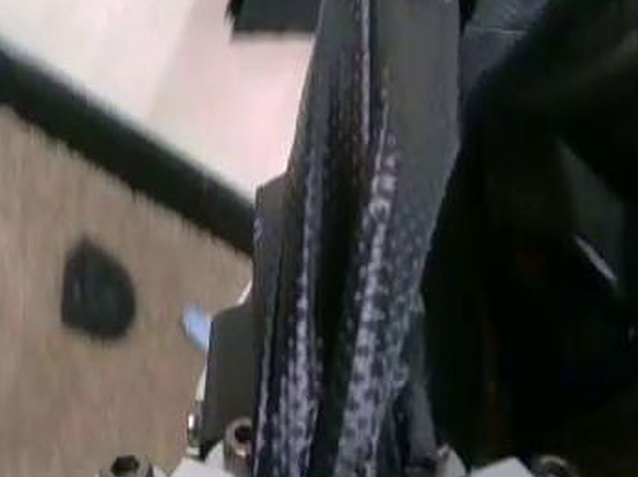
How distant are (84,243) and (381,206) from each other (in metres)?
0.418

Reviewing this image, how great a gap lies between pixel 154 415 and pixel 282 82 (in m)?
0.212

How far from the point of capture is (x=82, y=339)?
0.429 meters

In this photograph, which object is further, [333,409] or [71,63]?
[71,63]

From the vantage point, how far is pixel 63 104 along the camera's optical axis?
17.64 inches

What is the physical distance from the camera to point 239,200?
1.726 ft

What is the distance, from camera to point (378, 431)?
85mm

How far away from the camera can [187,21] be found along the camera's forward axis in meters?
0.404

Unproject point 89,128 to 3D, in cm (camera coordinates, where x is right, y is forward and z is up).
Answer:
(-18.2, 46.3, 6.6)

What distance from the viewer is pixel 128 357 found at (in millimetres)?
450

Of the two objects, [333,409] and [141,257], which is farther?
[141,257]

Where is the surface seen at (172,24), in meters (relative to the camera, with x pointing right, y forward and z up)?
(-0.100, 0.407, 0.109)

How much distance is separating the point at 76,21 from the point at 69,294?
149mm

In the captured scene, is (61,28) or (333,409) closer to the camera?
(333,409)

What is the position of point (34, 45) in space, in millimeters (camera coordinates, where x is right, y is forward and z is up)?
(-203, 413, 104)

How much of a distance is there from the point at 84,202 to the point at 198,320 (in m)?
0.121

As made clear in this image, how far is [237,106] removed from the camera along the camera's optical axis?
1.489ft

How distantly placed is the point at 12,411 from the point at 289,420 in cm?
36.3

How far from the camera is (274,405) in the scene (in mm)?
89

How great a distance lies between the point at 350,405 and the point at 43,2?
38.5 cm

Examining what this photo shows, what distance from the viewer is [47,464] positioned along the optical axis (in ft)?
1.255
